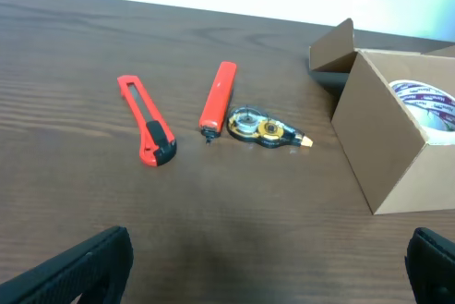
1. Told to pick the object farther right in the photo, which should the robot choose: the cutter or the roll?
The roll.
2. Along the image's horizontal, which way should someone push the cutter to move it toward the roll, right or left?
Right.
